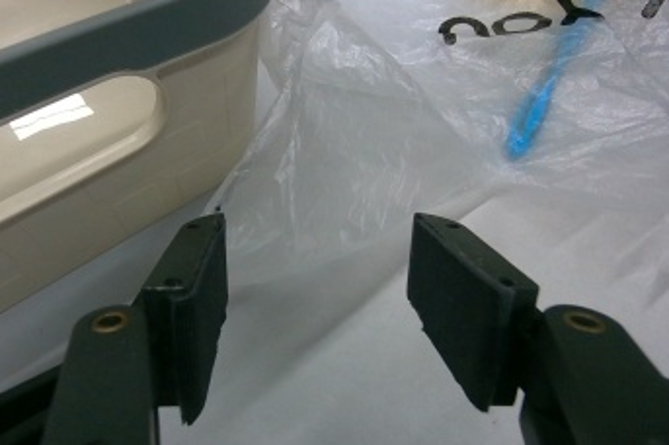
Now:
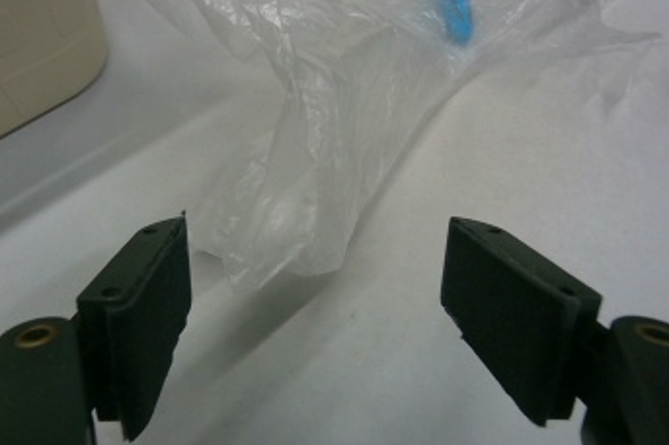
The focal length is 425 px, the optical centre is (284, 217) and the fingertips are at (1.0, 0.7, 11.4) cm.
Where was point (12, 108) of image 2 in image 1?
[178, 195]
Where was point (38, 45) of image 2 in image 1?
[212, 145]
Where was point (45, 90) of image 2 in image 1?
[205, 179]
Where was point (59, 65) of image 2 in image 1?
[221, 158]
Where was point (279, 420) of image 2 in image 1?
out of view
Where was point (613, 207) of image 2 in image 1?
out of view
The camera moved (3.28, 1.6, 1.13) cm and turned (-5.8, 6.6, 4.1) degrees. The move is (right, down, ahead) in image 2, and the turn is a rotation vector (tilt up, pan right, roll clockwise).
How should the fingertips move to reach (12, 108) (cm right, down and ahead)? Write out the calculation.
Same point in image 1: (178, 195)
Lens distortion: small
Corrected for the turn = (178, 195) rotated by (5.8, -6.6, -4.1) degrees = (120, 160)
Parallax in x = 120 - 12 = 108 px
Pixels from centre = 120 - 284 = -164 px
Depth = (focal length * move right - pixels from centre * move ahead) / parallax = (425 * 3.28 - (-164) * 1.13) / 108 = (1394 - (-185.32)) / 108 = 1579.32 / 108 = 14.6 cm
Right of the camera = (x - centre x) * depth / focal length = (12 - 284) * 14.6 / 425 = -9.3 cm
Down from the camera = (y - centre y) * depth / focal length = (108 - 217) * 14.6 / 425 = -3.7 cm
From the fingertips = (right, down, depth) - fingertips = (-9.3, -3.7, 14.6) - (1.0, 0.7, 11.4) = (-10.3, -4.4, 3.2) cm
Between the fingers? no
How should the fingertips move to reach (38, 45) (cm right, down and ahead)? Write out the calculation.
Same point in image 1: (212, 145)
Lens distortion: small
Corrected for the turn = (212, 145) rotated by (5.8, -6.6, -4.1) degrees = (151, 105)
Parallax in x = 151 - 38 = 113 px
Pixels from centre = 151 - 284 = -133 px
Depth = (focal length * move right - pixels from centre * move ahead) / parallax = (425 * 3.28 - (-133) * 1.13) / 113 = (1394 - (-150.29)) / 113 = 1544.29 / 113 = 13.7 cm
Right of the camera: about -8.1 cm
Down from the camera: about -5.6 cm
From the fingertips = (right, down, depth) - fingertips = (-8.1, -5.6, 13.7) - (1.0, 0.7, 11.4) = (-9.1, -6.3, 2.3) cm
Between the fingers? no
